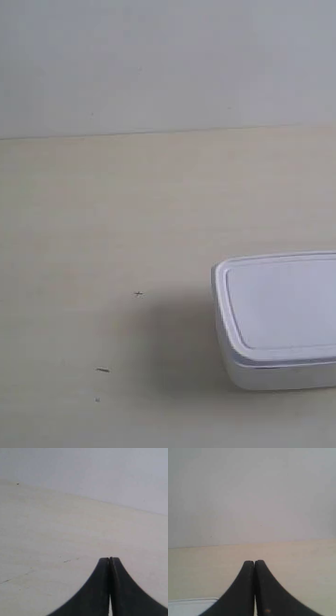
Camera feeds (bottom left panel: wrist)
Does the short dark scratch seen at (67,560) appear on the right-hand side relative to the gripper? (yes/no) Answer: No.
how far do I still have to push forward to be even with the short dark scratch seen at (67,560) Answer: Estimated 0.22 m.
